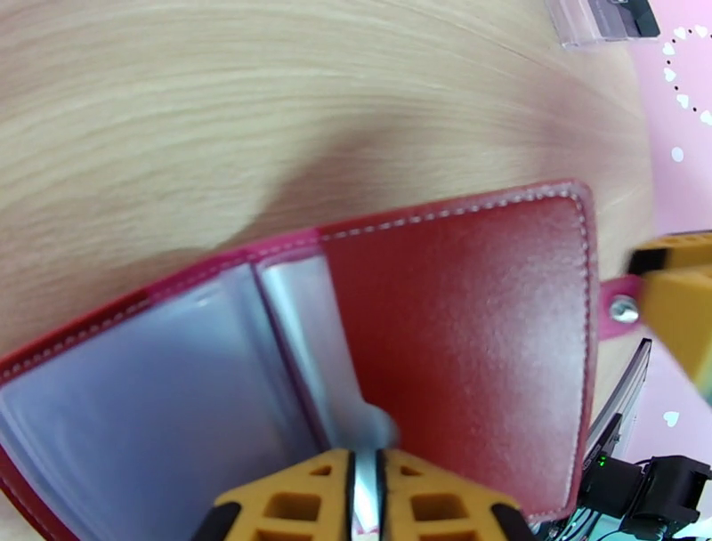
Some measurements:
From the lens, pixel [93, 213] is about 2.3 inches away.
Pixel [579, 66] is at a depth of 7.4 inches.
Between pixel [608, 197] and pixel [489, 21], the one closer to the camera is pixel [489, 21].
